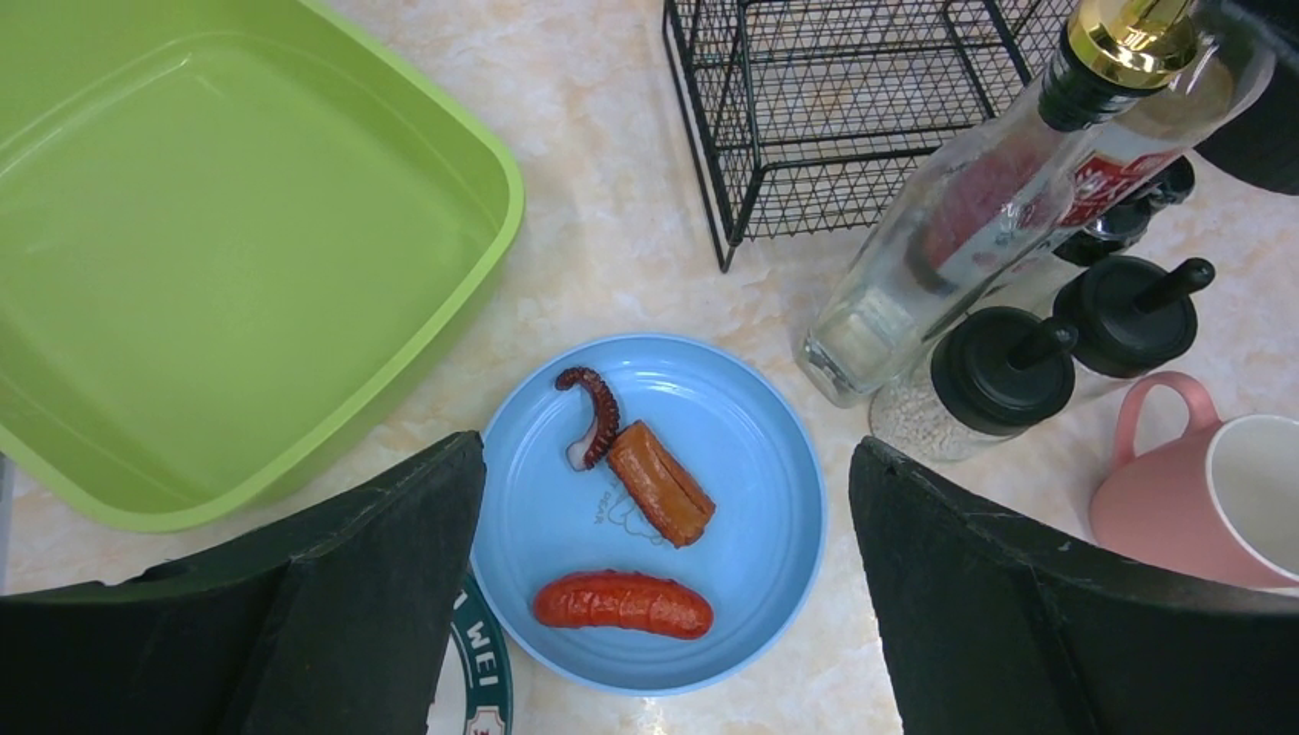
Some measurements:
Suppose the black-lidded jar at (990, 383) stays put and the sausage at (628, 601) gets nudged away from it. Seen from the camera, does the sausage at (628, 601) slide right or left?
left
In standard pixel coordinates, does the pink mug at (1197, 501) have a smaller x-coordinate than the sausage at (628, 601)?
no
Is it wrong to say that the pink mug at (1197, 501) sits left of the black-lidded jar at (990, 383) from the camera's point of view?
yes
